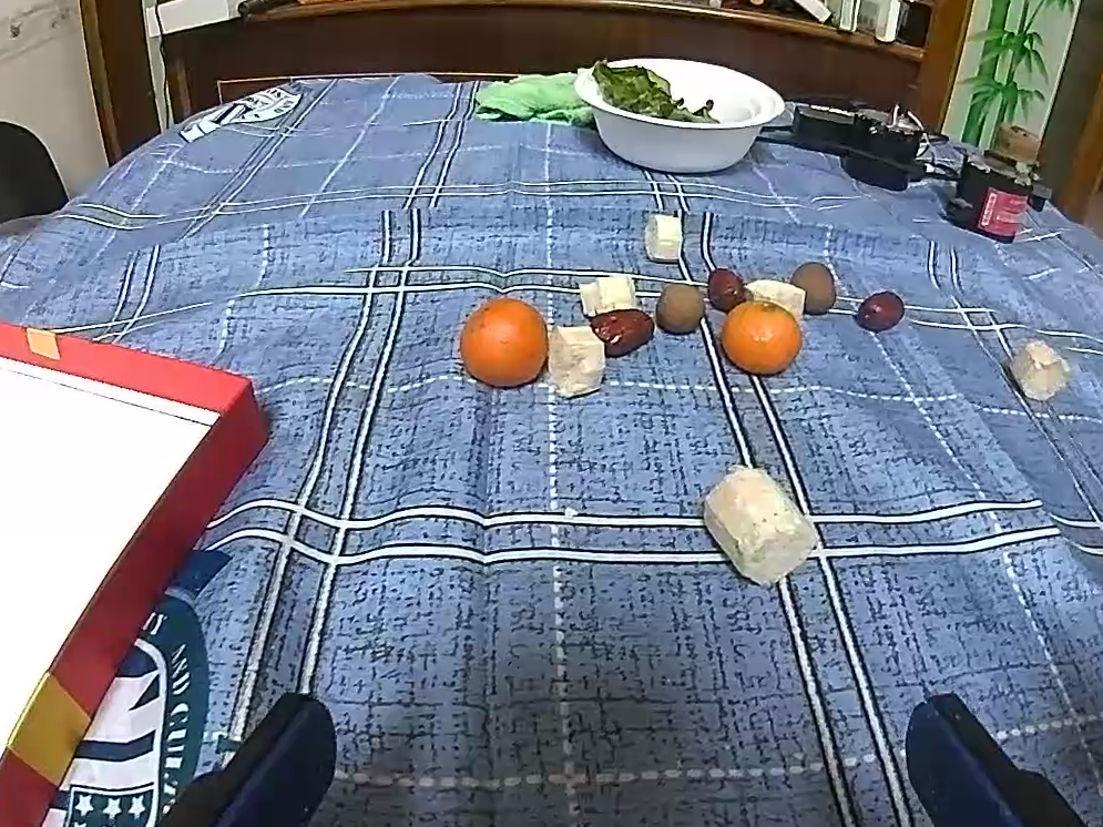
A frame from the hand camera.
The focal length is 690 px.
Q1. Were the orange fruit located at x=762, y=338 exchanged with an item placed at the very middle of the picture, in which direction, left or right, would the item be carried?
A1. Right

Q2. To slide the chunk located at x=755, y=523 toward the centre of the photo, which side of it should you push on, left or right?
A2. Right

